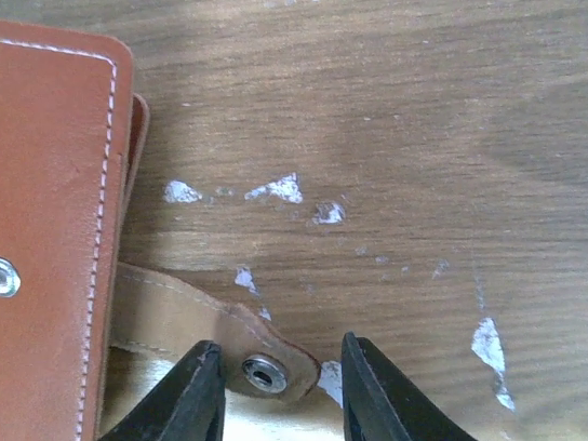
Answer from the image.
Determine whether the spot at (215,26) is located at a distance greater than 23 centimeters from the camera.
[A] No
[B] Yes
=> A
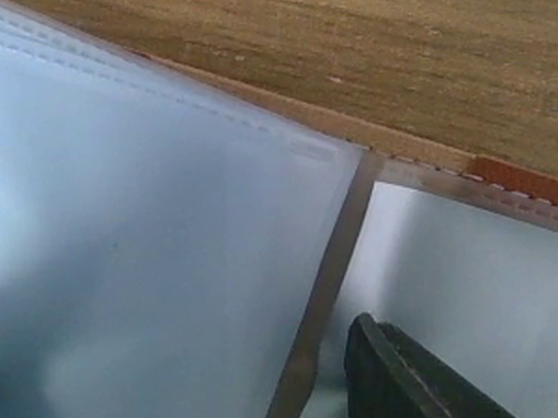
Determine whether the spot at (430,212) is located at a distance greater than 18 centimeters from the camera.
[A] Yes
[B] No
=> B
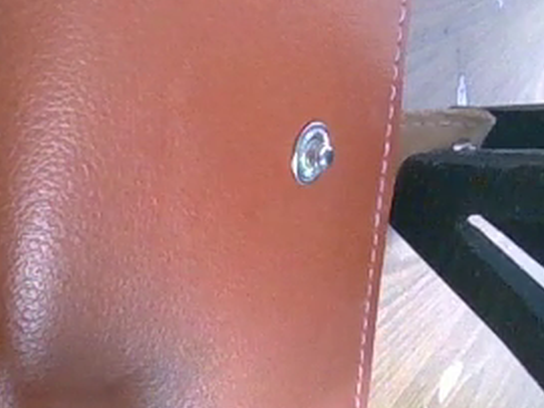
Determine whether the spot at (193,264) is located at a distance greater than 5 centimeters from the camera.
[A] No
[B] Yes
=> B
